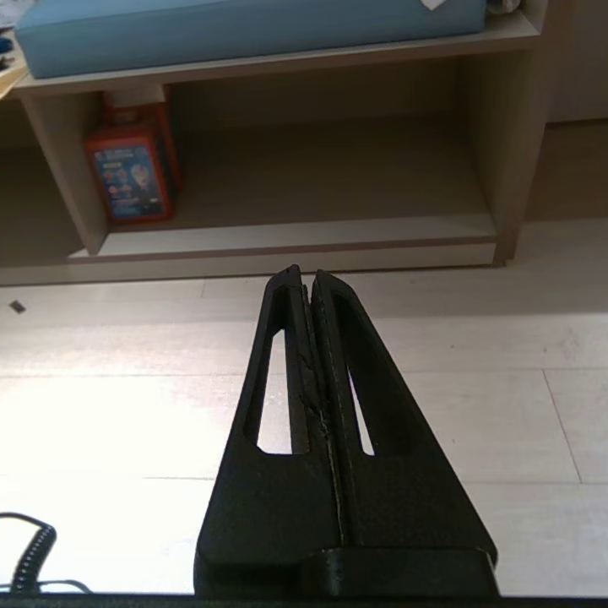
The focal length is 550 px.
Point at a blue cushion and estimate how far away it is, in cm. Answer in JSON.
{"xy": [81, 36], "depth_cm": 83.3}
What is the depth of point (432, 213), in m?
1.077
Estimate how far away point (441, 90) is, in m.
1.311
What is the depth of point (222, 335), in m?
1.016
